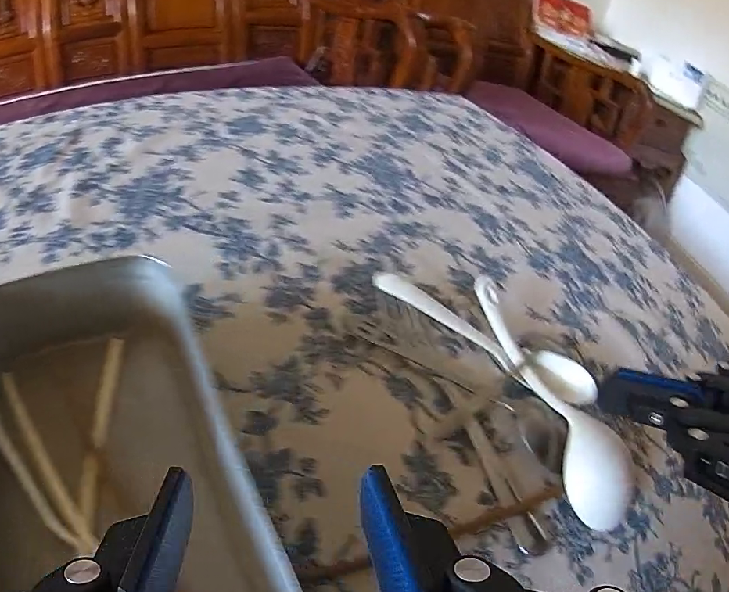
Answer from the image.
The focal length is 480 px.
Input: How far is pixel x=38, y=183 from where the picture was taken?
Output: Somewhere near 371 millimetres.
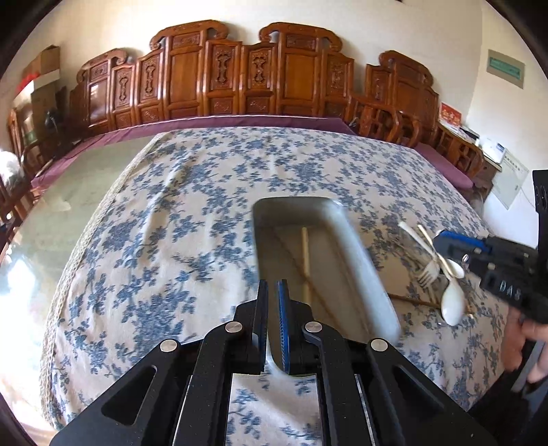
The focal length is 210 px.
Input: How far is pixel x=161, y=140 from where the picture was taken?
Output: Somewhere near 523 millimetres.
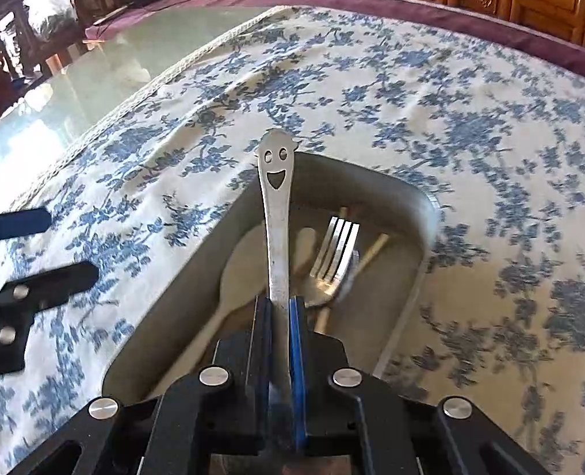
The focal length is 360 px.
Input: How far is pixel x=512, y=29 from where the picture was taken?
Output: Somewhere near 770 millimetres.
